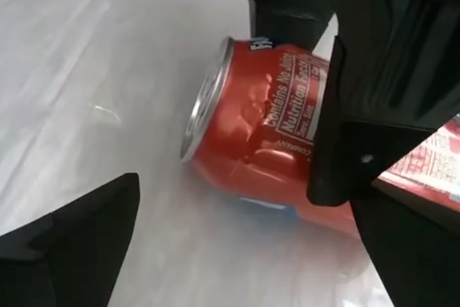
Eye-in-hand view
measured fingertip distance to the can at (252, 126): 2.1 centimetres
